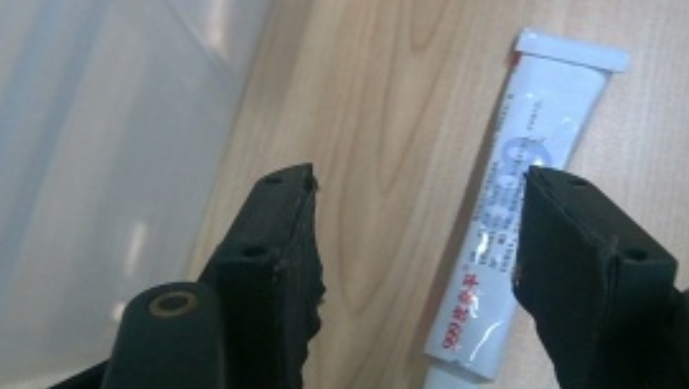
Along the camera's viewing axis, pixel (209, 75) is 19.0 centimetres out.
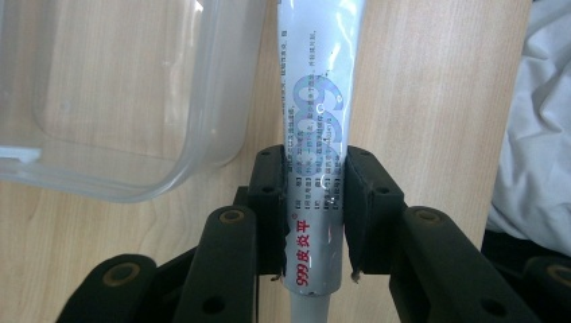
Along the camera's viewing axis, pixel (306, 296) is 9.9 centimetres out.
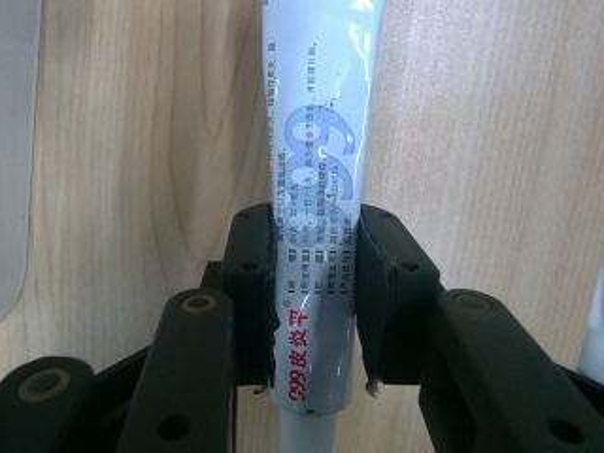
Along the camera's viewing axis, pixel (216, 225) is 12.7 centimetres out.
